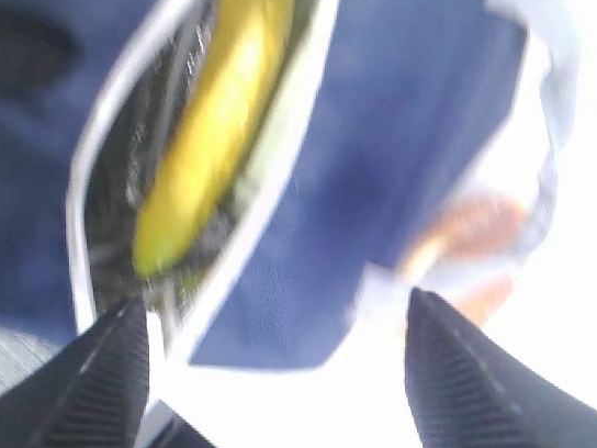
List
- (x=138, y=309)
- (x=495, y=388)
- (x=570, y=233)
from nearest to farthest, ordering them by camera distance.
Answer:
(x=495, y=388), (x=138, y=309), (x=570, y=233)

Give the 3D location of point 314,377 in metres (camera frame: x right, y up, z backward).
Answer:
(0.011, -0.103, -0.365)

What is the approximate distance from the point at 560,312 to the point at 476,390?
264mm

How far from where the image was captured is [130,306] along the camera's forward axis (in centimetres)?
10.9

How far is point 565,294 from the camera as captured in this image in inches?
12.42

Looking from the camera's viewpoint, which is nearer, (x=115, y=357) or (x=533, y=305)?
(x=115, y=357)

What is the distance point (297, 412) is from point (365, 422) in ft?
0.153

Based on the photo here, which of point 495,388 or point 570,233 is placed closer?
point 495,388

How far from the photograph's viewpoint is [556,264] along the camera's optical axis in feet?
1.033

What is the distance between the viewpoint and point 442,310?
110 millimetres

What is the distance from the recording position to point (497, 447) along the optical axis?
77 millimetres

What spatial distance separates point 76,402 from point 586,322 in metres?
0.306

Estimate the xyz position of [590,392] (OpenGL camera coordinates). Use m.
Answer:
(0.165, -0.095, -0.314)

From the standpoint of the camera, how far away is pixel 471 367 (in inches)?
3.48

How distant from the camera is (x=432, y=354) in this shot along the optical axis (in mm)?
102

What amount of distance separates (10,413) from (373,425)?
311 millimetres

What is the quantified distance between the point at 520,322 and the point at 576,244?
2.15 inches

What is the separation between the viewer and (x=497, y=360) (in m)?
0.091

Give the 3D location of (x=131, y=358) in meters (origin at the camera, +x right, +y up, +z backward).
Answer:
(-0.033, -0.026, -0.105)

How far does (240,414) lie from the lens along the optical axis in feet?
1.254

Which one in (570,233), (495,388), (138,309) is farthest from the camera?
(570,233)

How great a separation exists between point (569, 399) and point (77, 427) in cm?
7.2
